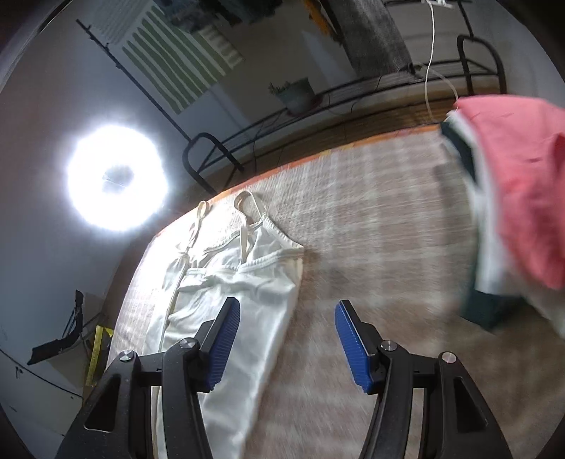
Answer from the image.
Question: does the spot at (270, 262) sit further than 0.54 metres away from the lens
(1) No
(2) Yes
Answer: (1)

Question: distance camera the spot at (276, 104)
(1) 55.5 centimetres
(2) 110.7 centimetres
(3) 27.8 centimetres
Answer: (2)

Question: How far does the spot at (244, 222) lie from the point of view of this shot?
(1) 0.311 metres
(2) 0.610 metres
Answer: (1)

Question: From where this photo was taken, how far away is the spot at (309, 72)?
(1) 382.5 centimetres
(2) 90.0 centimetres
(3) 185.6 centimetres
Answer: (2)

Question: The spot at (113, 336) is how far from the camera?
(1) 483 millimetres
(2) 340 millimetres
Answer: (1)

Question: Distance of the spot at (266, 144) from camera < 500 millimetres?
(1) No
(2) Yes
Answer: (1)

